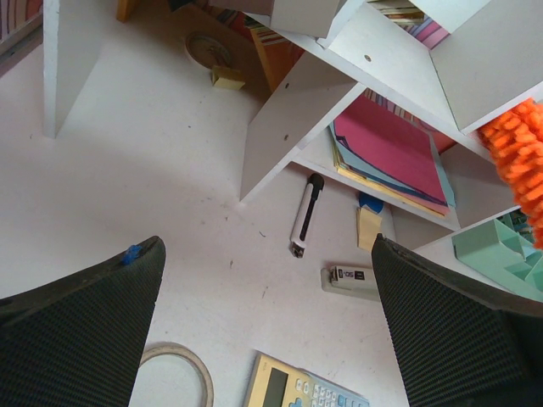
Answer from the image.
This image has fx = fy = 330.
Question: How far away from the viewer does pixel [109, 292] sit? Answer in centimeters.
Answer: About 9.8 centimeters.

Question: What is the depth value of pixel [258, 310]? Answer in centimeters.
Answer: Approximately 40.8 centimeters.

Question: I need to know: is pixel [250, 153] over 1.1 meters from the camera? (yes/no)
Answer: No.

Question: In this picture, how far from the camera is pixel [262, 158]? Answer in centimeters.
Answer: 44.2 centimeters or so.

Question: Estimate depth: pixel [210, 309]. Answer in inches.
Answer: It's 14.9 inches away.

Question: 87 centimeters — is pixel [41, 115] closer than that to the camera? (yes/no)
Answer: Yes.

